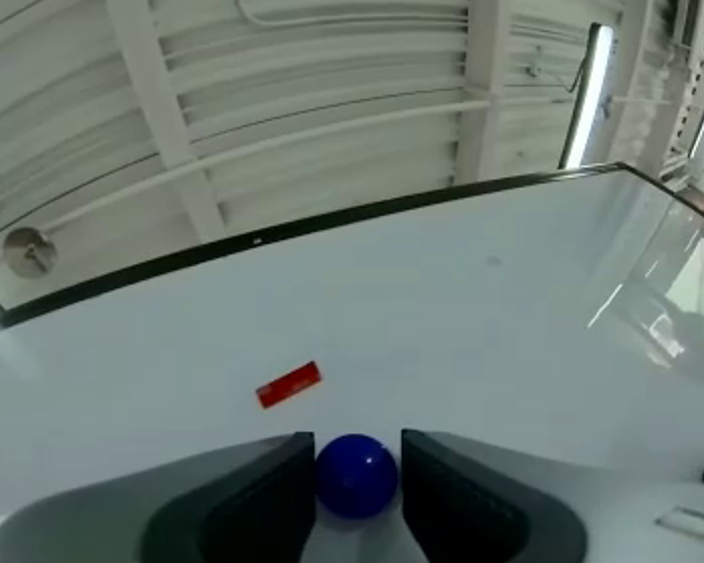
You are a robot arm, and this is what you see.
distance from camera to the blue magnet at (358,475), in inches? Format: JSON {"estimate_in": 3.5}
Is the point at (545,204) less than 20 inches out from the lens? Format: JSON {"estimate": true}
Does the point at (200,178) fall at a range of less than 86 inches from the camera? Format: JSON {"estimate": true}
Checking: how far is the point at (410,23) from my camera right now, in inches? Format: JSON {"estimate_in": 44.1}
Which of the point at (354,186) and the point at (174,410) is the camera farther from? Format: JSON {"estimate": "point at (354,186)"}
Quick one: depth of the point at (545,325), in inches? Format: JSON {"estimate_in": 5.2}
